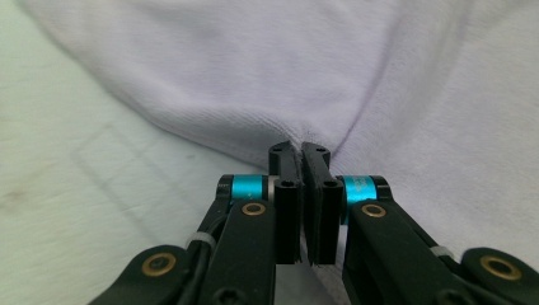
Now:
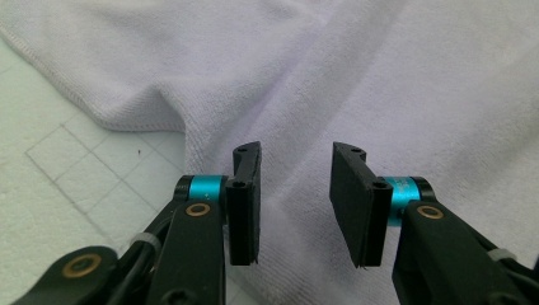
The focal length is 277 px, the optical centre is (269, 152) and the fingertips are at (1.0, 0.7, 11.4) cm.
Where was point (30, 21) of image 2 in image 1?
[72, 13]
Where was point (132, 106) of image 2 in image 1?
[185, 107]
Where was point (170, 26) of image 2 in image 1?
[217, 21]
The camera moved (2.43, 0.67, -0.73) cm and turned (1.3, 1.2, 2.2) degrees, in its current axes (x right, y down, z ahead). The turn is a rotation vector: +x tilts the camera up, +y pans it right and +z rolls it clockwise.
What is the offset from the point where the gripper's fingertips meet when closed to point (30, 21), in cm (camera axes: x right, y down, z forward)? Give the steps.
Match in image 1: (72, 13)
Lens distortion: small
With the camera's turn undone = (72, 13) rotated by (-1.3, -1.2, -2.2) degrees = (60, 26)
Parallax in x = 60 - 30 = 30 px
Pixels from centre = 60 - 269 = -209 px
Depth = (focal length · move right - pixels from centre · move ahead) / parallax = (277 · 2.43 - (-209) · (-0.73)) / 30 = (673.11 - 152.57) / 30 = 520.54 / 30 = 17.4 cm
Right of the camera ≈ -15.2 cm
Down from the camera ≈ -8.3 cm
From the fingertips = (right, down, depth) - fingertips = (-15.2, -8.3, 17.4) - (1.0, 0.7, 11.4) = (-16.2, -9.0, 6.0) cm
If I closed now, would that point be between the fingertips? no
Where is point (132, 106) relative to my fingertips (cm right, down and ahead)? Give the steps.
Match in image 1: (185, 107)
Lens distortion: small
With the camera's turn undone = (185, 107) rotated by (-1.3, -1.2, -2.2) degrees = (177, 117)
Parallax in x = 177 - 132 = 45 px
Pixels from centre = 177 - 269 = -92 px
Depth = (focal length · move right - pixels from centre · move ahead) / parallax = (277 · 2.43 - (-92) · (-0.73)) / 45 = (673.11 - 67.16) / 45 = 605.95 / 45 = 13.5 cm
Right of the camera = (x - centre x) · depth / focal length = (132 - 269) · 13.5 / 277 = -6.7 cm
Down from the camera = (y - centre y) · depth / focal length = (106 - 152) · 13.5 / 277 = -2.2 cm
From the fingertips = (right, down, depth) - fingertips = (-6.7, -2.2, 13.5) - (1.0, 0.7, 11.4) = (-7.7, -2.9, 2.1) cm
If I closed now, would that point be between the fingertips? no
